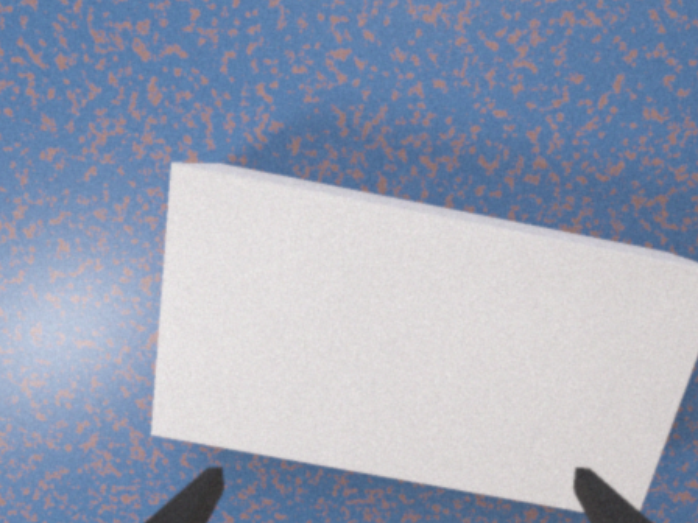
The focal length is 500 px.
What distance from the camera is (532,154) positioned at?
21.5cm

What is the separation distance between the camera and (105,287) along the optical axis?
250 mm

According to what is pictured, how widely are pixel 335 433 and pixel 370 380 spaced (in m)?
0.027

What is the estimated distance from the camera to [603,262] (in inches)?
6.87

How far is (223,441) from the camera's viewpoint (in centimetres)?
20.5

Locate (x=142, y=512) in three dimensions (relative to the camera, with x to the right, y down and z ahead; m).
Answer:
(-0.110, 0.136, 0.273)

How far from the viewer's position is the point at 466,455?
0.195 meters

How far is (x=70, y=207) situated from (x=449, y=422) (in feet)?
0.639

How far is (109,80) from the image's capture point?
23.1 centimetres

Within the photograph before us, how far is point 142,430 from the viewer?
0.862 feet

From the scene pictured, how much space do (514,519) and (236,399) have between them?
0.536 ft

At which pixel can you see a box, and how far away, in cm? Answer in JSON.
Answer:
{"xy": [419, 338], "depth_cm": 18.8}

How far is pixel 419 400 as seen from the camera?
19.3 cm

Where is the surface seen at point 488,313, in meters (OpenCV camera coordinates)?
(0.053, 0.020, 0.183)
